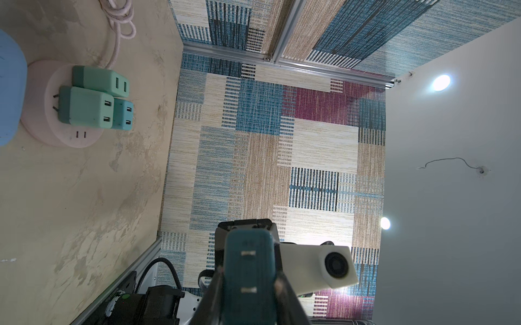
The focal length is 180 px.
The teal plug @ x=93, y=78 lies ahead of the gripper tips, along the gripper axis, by 0.183 metres.
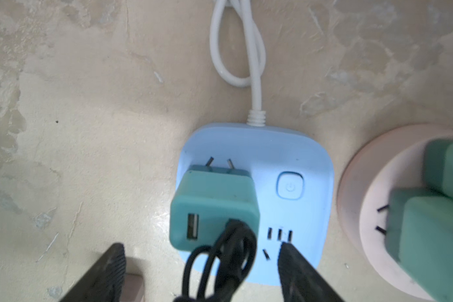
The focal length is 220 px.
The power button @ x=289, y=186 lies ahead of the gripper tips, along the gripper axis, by 0.045 metres.
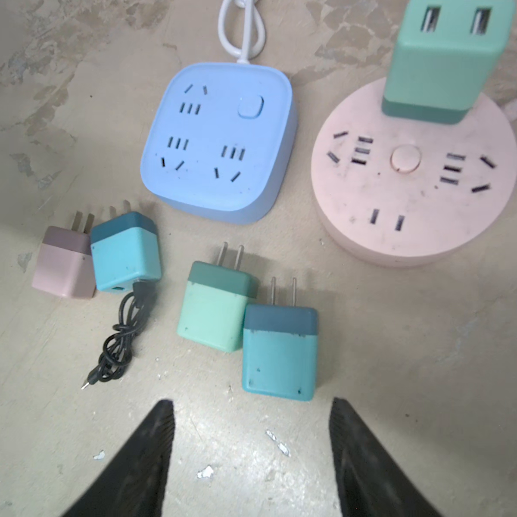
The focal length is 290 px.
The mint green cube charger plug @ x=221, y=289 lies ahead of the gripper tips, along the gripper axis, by 0.085 metres.
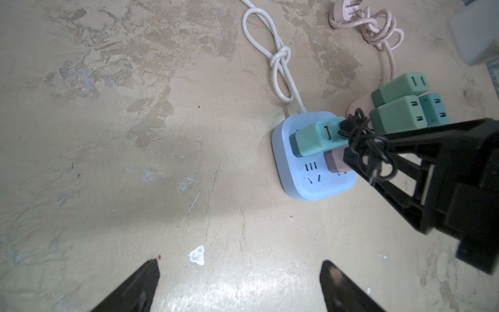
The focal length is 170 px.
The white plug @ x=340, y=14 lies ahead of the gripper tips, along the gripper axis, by 0.295 metres.
